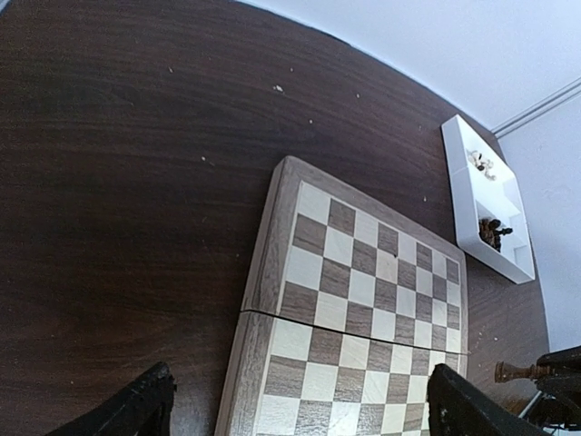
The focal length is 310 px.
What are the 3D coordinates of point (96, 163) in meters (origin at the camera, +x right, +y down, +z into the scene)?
(-0.162, -0.050, 0.205)

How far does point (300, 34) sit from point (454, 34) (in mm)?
321

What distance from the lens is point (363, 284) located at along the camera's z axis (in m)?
0.27

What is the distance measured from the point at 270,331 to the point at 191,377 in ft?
0.23

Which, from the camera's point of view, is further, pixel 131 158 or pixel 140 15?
pixel 140 15

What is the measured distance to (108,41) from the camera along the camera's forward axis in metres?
0.24

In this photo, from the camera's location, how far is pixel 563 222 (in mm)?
623

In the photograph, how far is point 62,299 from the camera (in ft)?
0.54

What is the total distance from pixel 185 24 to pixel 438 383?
0.41 m

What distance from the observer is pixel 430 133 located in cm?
50.2

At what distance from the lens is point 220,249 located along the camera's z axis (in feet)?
0.79

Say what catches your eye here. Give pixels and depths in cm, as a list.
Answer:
- white compartment tray [458, 182]: 45.7 cm

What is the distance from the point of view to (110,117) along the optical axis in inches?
8.68

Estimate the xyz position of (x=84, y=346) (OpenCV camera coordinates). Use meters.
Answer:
(-0.146, 0.081, 0.163)

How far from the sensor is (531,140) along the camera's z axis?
0.71 m

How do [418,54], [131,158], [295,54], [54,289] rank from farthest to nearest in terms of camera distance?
[418,54] → [295,54] → [131,158] → [54,289]

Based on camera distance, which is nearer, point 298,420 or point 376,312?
point 298,420

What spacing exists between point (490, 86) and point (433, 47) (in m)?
0.23
